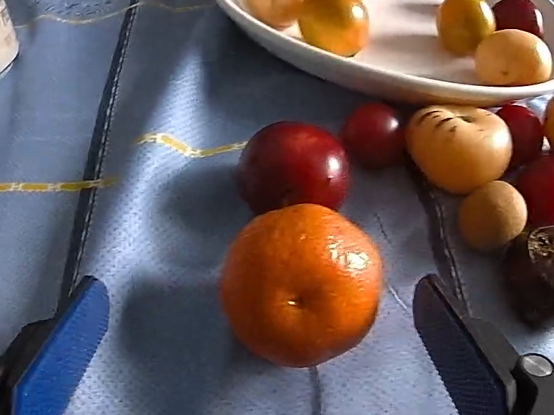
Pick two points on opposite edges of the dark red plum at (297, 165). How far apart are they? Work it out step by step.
Real size ≈ 3.9 cm
Opposite edges: (238, 169), (348, 163)
Size in pixels = √((348 - 238)² + (169 - 163)²) = 110 px
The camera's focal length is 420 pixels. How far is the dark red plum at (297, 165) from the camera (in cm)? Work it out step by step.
Distance from the camera = focal length × real size / size in pixels = 420 × 3.9 / 110 = 14.9 cm
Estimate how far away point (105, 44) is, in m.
0.249
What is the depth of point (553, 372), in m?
0.061
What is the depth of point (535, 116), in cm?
16.9
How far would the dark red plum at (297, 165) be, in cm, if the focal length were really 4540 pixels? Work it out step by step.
Distance from the camera = focal length × real size / size in pixels = 4540 × 3.9 / 110 = 161.0 cm
